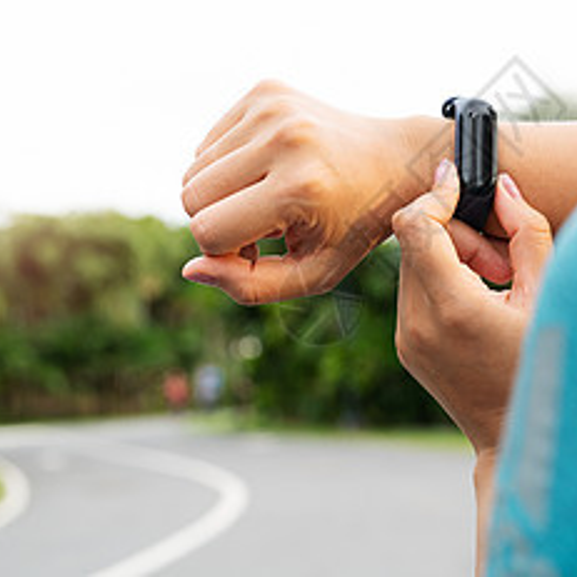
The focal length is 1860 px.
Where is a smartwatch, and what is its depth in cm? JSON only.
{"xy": [473, 156], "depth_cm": 84.2}
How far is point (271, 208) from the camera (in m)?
0.828
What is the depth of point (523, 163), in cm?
86.0
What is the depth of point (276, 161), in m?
0.834
